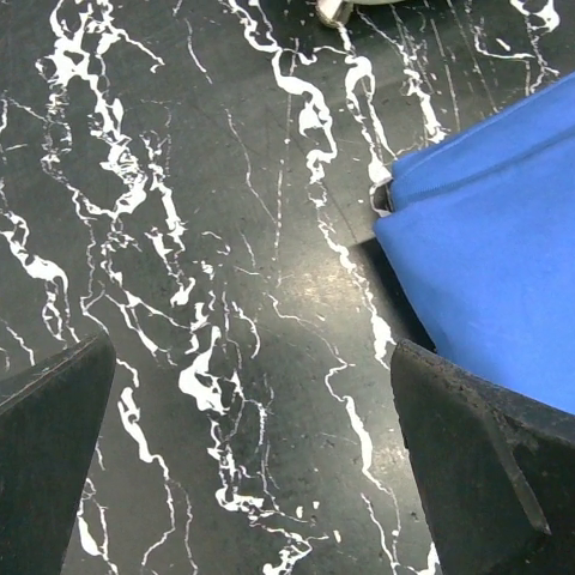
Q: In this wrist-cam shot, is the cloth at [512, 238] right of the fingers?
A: yes
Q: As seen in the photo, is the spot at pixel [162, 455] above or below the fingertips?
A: below
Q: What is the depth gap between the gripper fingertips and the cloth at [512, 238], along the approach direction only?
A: ~0.090 metres
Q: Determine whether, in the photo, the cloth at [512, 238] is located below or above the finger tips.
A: above
